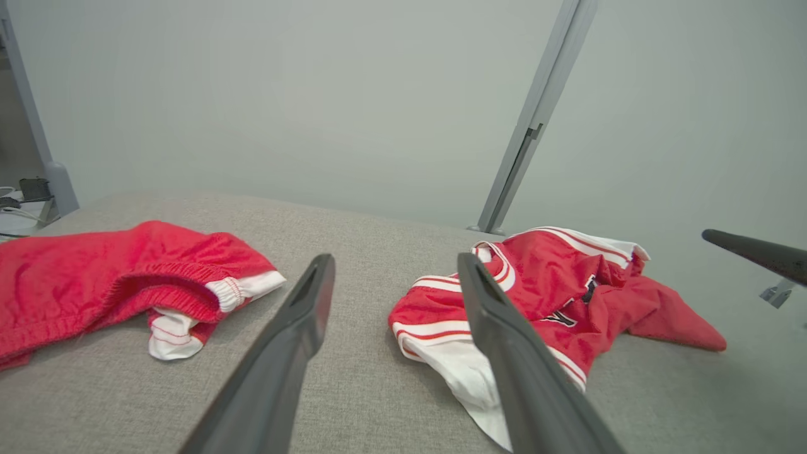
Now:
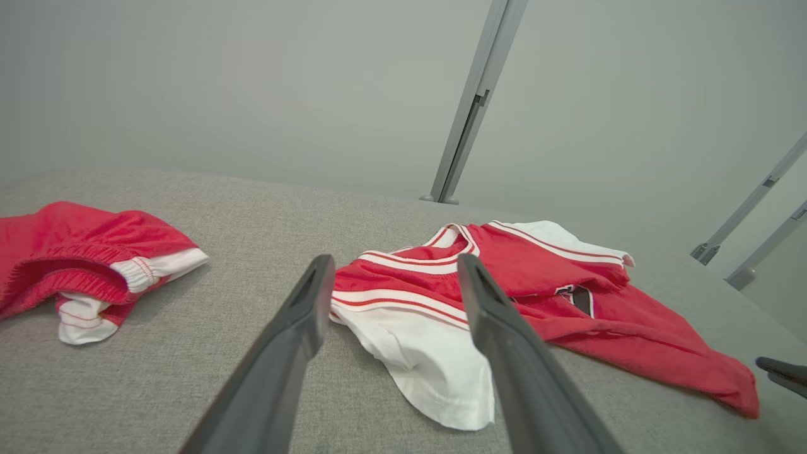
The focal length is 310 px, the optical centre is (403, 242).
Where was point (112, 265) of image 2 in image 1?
[207, 284]
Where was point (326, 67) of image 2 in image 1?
[384, 102]
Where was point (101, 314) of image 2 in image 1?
[190, 331]
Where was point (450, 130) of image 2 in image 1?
[501, 162]
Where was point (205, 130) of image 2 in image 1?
[268, 158]
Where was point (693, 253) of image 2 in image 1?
[763, 296]
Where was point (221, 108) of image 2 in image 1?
[285, 138]
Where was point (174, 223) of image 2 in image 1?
[251, 245]
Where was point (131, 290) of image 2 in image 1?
[222, 309]
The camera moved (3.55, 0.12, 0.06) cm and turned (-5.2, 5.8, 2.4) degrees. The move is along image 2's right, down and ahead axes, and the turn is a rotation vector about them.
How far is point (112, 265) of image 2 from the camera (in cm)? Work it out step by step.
In image 1: (207, 284)
Lens distortion: too large to triangulate
Estimated depth: about 18.4 cm
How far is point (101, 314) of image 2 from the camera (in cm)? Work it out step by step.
In image 1: (190, 331)
Lens distortion: too large to triangulate
Estimated depth: about 19.3 cm
